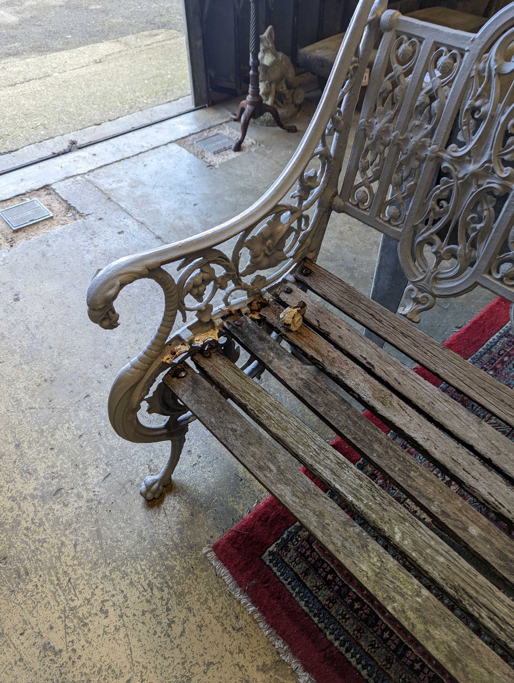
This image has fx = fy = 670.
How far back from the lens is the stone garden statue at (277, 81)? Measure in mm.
3114 mm.
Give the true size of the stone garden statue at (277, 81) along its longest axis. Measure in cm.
45.0 cm.
